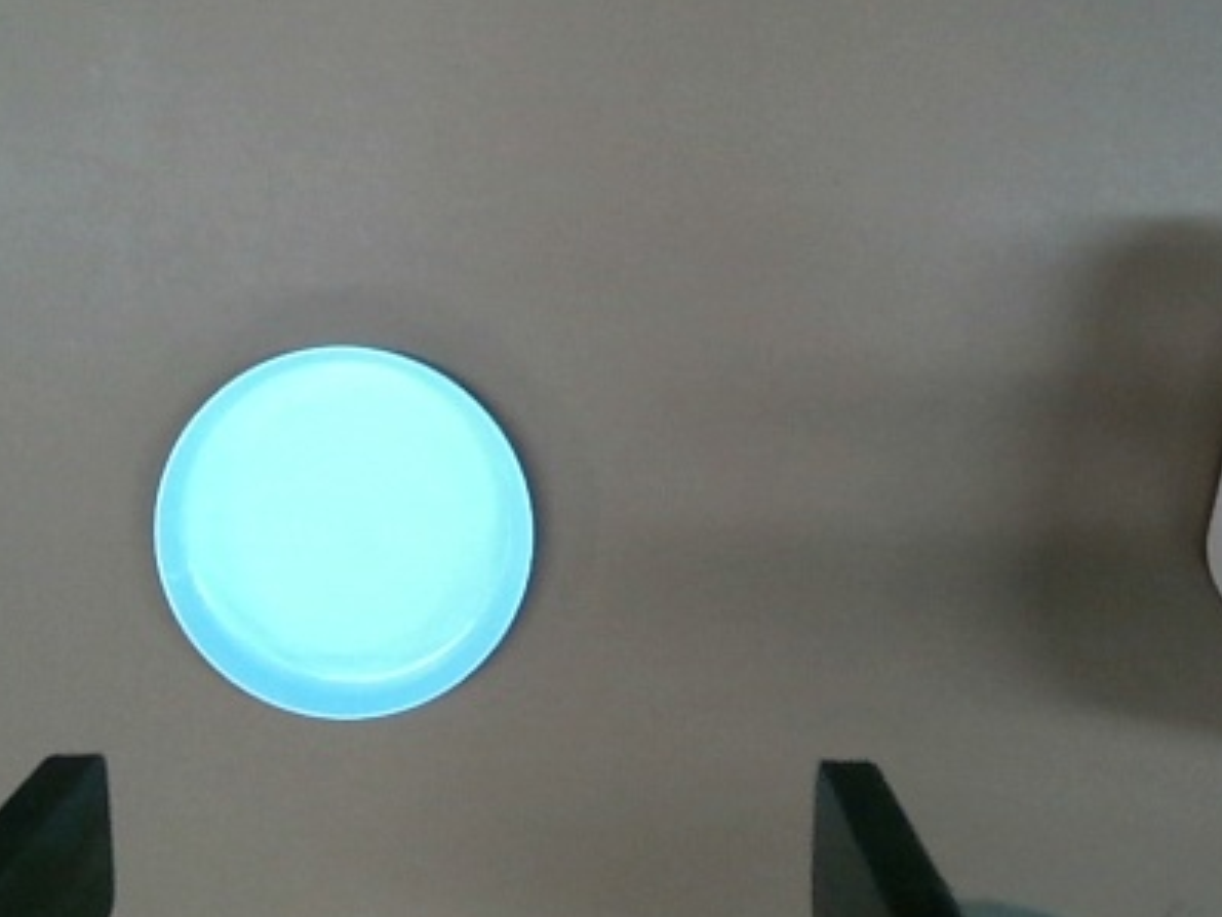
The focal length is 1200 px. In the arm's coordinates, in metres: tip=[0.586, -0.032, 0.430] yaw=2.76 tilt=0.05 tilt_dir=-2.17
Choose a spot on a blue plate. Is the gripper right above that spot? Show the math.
Blue plate: at (346, 533)
Going straight down, the gripper lands at: (508, 466)
Gap right in the picture ≈ -0.083 m
Gap up in the picture ≈ -0.034 m
Picture right, in the arm's axes = (cos(yaw), sin(yaw)) = (cos(2.76), sin(2.76)) = (-0.928, 0.372)
Picture up, in the arm's axes = (-sin(yaw), cos(yaw)) = (-0.372, -0.928)
Move = gap right · picture right + gap up · picture up = -0.083 · (-0.928, 0.372) + (-0.034) · (-0.372, -0.928) = (0.090, 0.001) m
Target = tip + move = (0.586, -0.032) + (0.090, 0.001) = (0.676, -0.031) m
Length of the move = √(0.090² + 0.001²) = 0.090 m
Lined up (within 0.02 m)? 0.090 ≥ 0.02, so no
